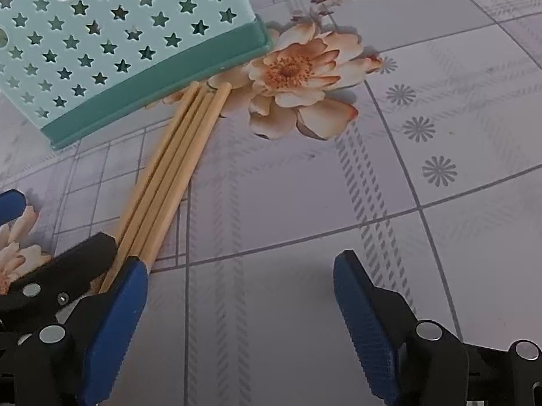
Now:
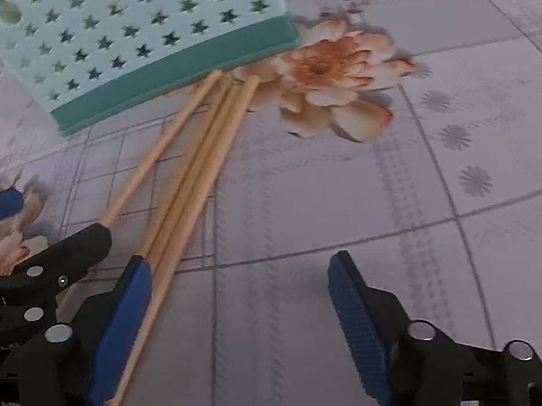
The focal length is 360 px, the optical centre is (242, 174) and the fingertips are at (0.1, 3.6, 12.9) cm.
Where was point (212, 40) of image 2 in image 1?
[186, 51]
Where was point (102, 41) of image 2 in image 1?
[83, 59]
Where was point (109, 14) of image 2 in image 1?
[88, 33]
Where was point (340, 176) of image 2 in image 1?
[306, 173]
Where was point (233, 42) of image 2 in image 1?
[206, 52]
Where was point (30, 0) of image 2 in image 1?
[14, 24]
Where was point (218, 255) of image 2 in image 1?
[190, 253]
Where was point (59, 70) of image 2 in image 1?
[46, 88]
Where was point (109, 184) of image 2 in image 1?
[95, 193]
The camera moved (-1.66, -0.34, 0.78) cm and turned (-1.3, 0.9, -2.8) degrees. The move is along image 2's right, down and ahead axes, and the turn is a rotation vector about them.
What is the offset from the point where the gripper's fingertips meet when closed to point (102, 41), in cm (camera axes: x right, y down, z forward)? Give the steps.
Match in image 1: (83, 59)
Lens distortion: too large to triangulate
Depth ≈ 19.2 cm
Right of the camera ≈ -8.4 cm
Down from the camera ≈ -7.9 cm
From the fingertips = (right, down, depth) - fingertips = (-8.4, -7.9, 19.2) - (0.1, 3.6, 12.9) = (-8.5, -11.5, 6.3) cm
If I closed now, would that point be between the fingertips? no
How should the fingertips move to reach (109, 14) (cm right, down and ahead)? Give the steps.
Match in image 1: (88, 33)
Lens distortion: too large to triangulate
Depth ≈ 18.0 cm
Right of the camera ≈ -7.6 cm
Down from the camera ≈ -9.1 cm
From the fingertips = (right, down, depth) - fingertips = (-7.6, -9.1, 18.0) - (0.1, 3.6, 12.9) = (-7.7, -12.7, 5.1) cm
If I closed now, would that point be between the fingertips? no
